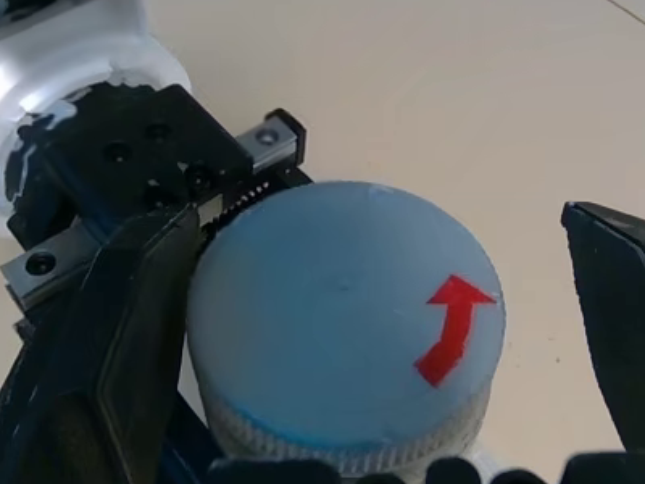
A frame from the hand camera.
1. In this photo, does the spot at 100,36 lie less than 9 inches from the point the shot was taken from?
yes
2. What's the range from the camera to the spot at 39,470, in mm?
About 68 millimeters.
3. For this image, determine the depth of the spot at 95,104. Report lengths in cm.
Close to 12.4 centimeters.
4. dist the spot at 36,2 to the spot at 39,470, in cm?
I'd say 6.5 centimeters.
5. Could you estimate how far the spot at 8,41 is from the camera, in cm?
Somewhere near 11.5 centimeters.
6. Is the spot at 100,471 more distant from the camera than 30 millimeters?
yes
